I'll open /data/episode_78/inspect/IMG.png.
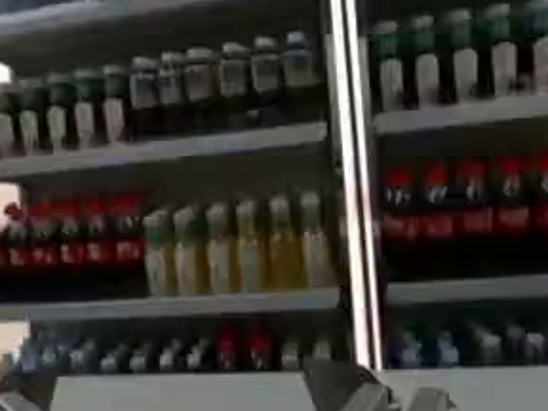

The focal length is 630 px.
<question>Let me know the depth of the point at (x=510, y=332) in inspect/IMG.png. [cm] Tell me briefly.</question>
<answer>About 141 centimeters from the camera.</answer>
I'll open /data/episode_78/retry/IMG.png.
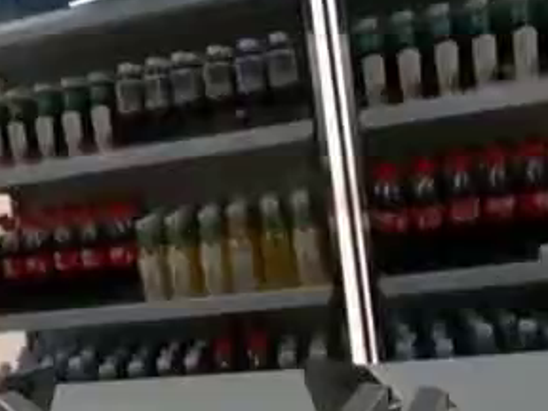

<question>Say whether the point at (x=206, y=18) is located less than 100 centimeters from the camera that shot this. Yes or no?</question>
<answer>no</answer>
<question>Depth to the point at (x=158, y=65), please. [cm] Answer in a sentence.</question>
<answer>The point at (x=158, y=65) sits about 146 centimeters away.</answer>
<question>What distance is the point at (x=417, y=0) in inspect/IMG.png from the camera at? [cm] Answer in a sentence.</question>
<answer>The point at (x=417, y=0) in inspect/IMG.png sits about 158 centimeters away.</answer>
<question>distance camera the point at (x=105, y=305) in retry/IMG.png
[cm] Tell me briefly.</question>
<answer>142 centimeters or so.</answer>
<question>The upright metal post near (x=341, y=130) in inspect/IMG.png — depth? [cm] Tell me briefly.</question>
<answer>125 centimeters from the camera.</answer>
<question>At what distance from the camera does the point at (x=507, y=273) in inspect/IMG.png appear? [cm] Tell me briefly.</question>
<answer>Close to 135 centimeters.</answer>
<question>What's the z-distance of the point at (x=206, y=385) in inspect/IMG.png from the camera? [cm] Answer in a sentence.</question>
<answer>It's about 63 centimeters away.</answer>
